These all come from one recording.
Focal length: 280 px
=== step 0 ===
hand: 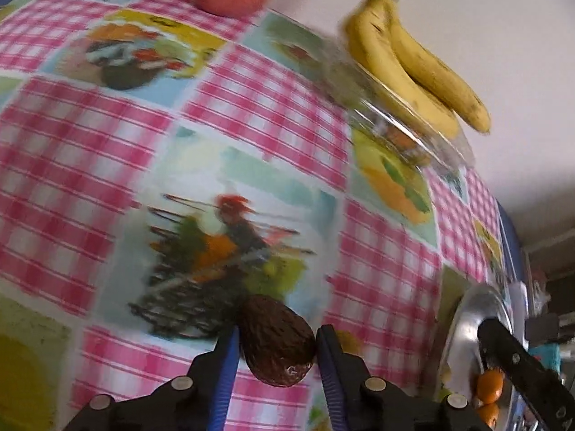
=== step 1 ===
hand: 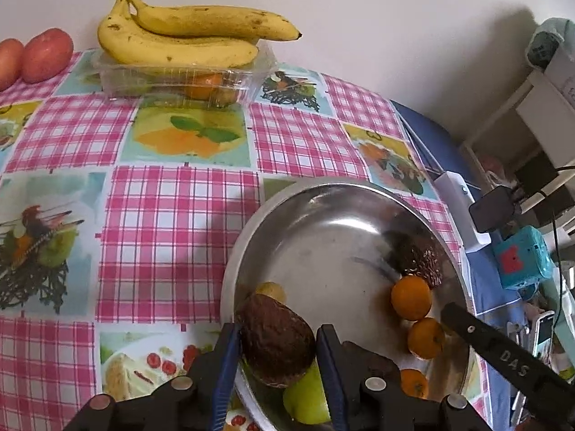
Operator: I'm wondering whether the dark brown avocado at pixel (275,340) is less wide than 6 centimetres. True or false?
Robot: True.
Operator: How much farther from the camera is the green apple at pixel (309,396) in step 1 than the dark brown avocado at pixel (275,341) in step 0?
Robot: 3.3 centimetres.
